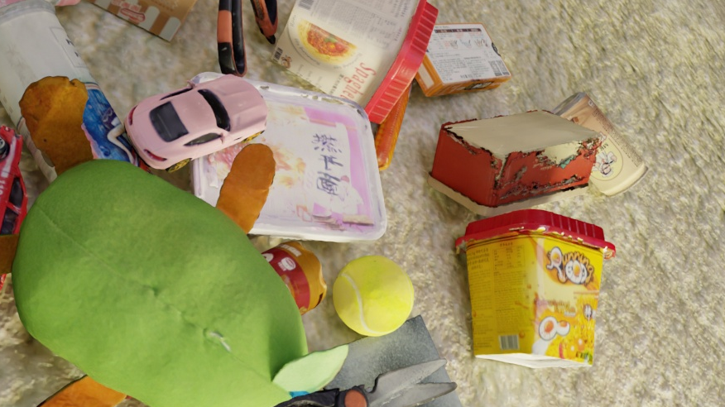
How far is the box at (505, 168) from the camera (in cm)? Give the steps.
Edge pixels: (429, 173), (599, 149)
Real size: about 17.0 cm
Size in pixels = sqrt((599 - 429)^2 + (173 - 149)^2) = 172 px
Focal length: about 760 px
Depth = focal length * real size / size in pixels = 760 * 17.0 / 172 = 75.1 cm
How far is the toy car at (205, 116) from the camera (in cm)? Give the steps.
Edge pixels: (130, 142), (263, 98)
Real size: about 10.4 cm
Size in pixels = sqrt((263 - 130)^2 + (142 - 98)^2) = 140 px
Depth = focal length * real size / size in pixels = 760 * 10.4 / 140 = 56.5 cm
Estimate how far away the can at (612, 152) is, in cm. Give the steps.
Edge pixels: (561, 102), (628, 188)
Real size: about 12.4 cm
Size in pixels = sqrt((628 - 561)^2 + (188 - 102)^2) = 109 px
Depth = focal length * real size / size in pixels = 760 * 12.4 / 109 = 86.5 cm
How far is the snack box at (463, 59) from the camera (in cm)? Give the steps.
Edge pixels: (415, 77), (510, 76)
Real size: about 10.4 cm
Size in pixels = sqrt((510 - 415)^2 + (77 - 76)^2) = 95 px
Depth = focal length * real size / size in pixels = 760 * 10.4 / 95 = 83.2 cm
